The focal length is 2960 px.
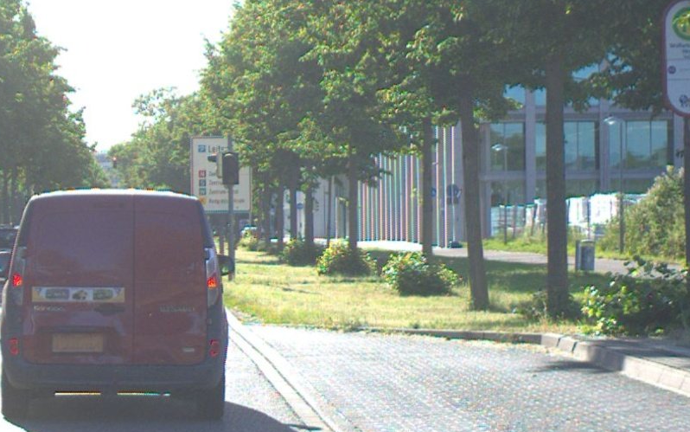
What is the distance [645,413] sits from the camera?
22.4 meters

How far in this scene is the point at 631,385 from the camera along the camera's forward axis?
2540cm

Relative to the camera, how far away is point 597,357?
2964 centimetres

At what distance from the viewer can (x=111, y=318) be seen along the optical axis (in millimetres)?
21902

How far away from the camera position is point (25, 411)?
22806mm

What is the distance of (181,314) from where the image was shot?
21924 mm

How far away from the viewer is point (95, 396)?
2276cm

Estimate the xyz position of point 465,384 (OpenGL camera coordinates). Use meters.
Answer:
(1.06, -1.48, -26.33)

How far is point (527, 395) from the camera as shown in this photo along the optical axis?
24.8 metres

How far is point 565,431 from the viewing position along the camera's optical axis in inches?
820
